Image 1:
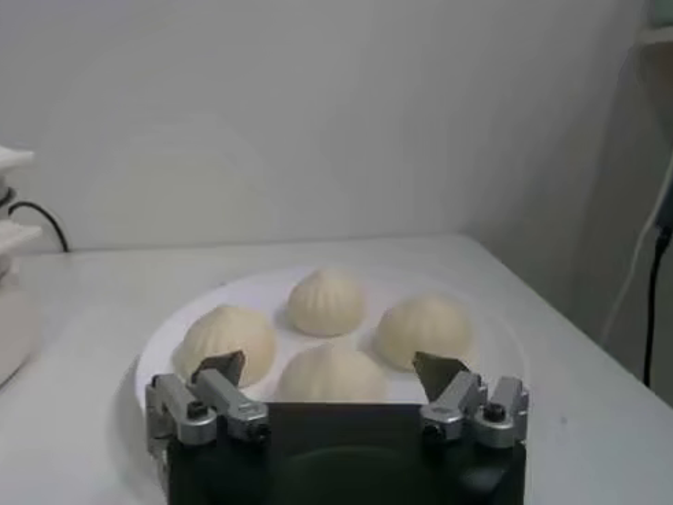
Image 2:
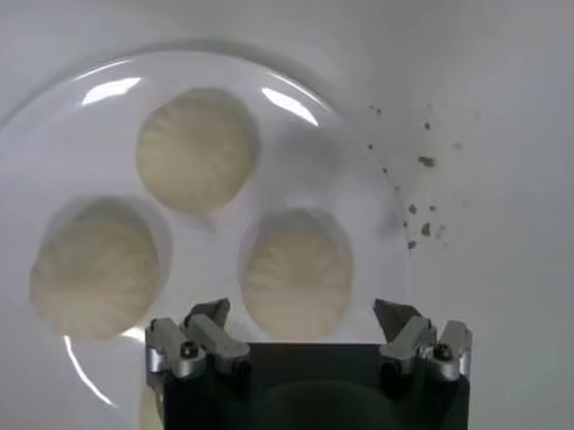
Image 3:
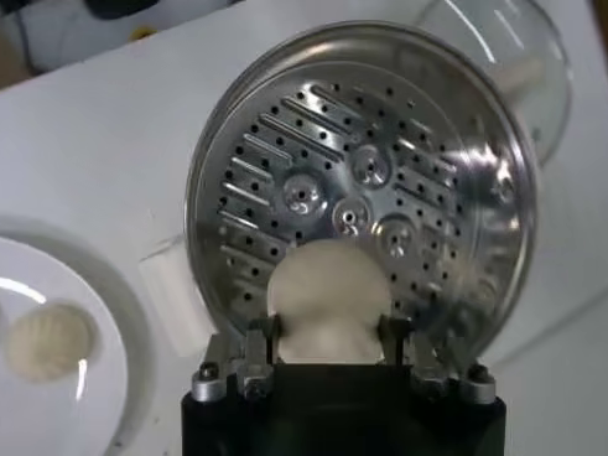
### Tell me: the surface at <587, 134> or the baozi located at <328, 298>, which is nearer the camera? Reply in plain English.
It looks like the baozi located at <328, 298> is nearer.

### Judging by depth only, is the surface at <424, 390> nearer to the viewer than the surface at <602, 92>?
yep

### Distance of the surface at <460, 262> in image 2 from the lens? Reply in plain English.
31.4 centimeters, roughly.

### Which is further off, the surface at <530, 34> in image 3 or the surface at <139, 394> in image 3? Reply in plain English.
The surface at <530, 34> in image 3.

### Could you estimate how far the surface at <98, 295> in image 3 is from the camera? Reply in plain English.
Somewhere near 44.3 centimeters.

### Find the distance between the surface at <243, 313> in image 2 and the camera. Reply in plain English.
28.4 centimeters or so.

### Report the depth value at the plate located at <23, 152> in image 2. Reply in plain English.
Approximately 25.0 centimeters.

